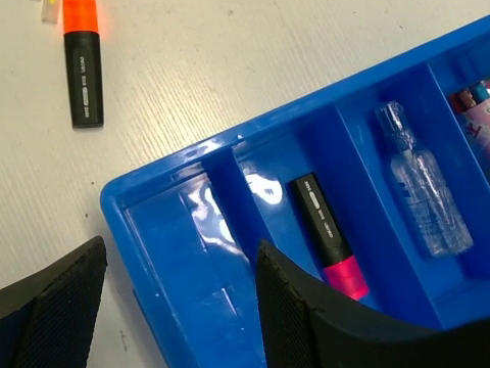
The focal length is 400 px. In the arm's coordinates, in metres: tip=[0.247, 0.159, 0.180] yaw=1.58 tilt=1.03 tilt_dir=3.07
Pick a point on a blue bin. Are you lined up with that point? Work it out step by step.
Blue bin: pixel (190, 217)
Spot straight below the gripper: (159, 253)
Error right in the image ≈ 0.024 m
Error up in the image ≈ 0.029 m
Image right, in the arm's axes = (cos(yaw), sin(yaw)) = (cos(1.58), sin(1.58)) = (-0.009, 1.000)
Image up, in the arm's axes = (-sin(yaw), cos(yaw)) = (-1.000, -0.009)
Move = error right × image right + error up × image up = 0.024 × (-0.009, 1.000) + 0.029 × (-1.000, -0.009) = (-0.029, 0.024) m
Target = tip + move = (0.247, 0.159) + (-0.029, 0.024) = (0.218, 0.183) m
Distance to move = √((-0.029)² + 0.024²) = 0.038 m
Lined up (within 0.02 m)? 0.038 ≥ 0.02, so no
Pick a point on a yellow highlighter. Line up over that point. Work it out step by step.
Yellow highlighter: pixel (54, 8)
Spot straight below the gripper: (159, 253)
Error right in the image ≈ -0.089 m
Error up in the image ≈ 0.195 m
Image right, in the arm's axes = (cos(yaw), sin(yaw)) = (cos(1.58), sin(1.58)) = (-0.009, 1.000)
Image up, in the arm's axes = (-sin(yaw), cos(yaw)) = (-1.000, -0.009)
Move = error right × image right + error up × image up = -0.089 × (-0.009, 1.000) + 0.195 × (-1.000, -0.009) = (-0.194, -0.091) m
Target = tip + move = (0.247, 0.159) + (-0.194, -0.091) = (0.053, 0.068) m
Distance to move = √((-0.194)² + (-0.091)²) = 0.214 m
Lined up before the move (within 0.02 m)? 0.214 ≥ 0.02, so no
